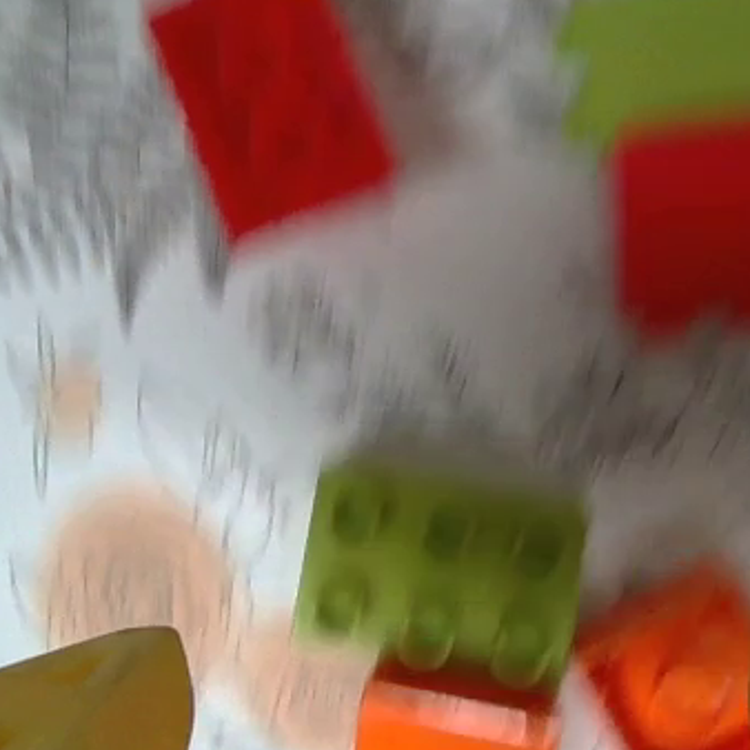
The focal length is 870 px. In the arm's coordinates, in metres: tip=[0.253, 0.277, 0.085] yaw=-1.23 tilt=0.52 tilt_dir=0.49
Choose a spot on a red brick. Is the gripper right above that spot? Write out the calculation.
Red brick: at (271, 89)
Where the gripper would land: (495, 568)
Offset right in the picture ≈ -0.037 m
Offset up in the picture ≈ 0.082 m
Picture right, in the arm's axes = (cos(yaw), sin(yaw)) = (cos(-1.23), sin(-1.23)) = (0.334, -0.942)
Picture up, in the arm's axes = (-sin(yaw), cos(yaw)) = (0.942, 0.334)
Move = offset right × picture right + offset up × picture up = -0.037 × (0.334, -0.942) + 0.082 × (0.942, 0.334) = (0.065, 0.062) m
New position = tip + move = (0.253, 0.277) + (0.065, 0.062) = (0.318, 0.339) m
Length of the move = √(0.065² + 0.062²) = 0.090 m
Lined up (within 0.02 m)? 0.090 ≥ 0.02, so no
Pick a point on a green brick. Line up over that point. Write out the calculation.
Green brick: at (688, 49)
Where the gripper would land: (495, 568)
Offset right in the picture ≈ 0.036 m
Offset up in the picture ≈ 0.089 m
Picture right, in the arm's axes = (cos(yaw), sin(yaw)) = (cos(-1.23), sin(-1.23)) = (0.334, -0.942)
Picture up, in the arm's axes = (-sin(yaw), cos(yaw)) = (0.942, 0.334)
Move = offset right × picture right + offset up × picture up = 0.036 × (0.334, -0.942) + 0.089 × (0.942, 0.334) = (0.096, -0.004) m
New position = tip + move = (0.253, 0.277) + (0.096, -0.004) = (0.349, 0.273) m
Length of the move = √(0.096² + (-0.004)²) = 0.096 m
Lined up before moving (within 0.02 m)? 0.096 ≥ 0.02, so no
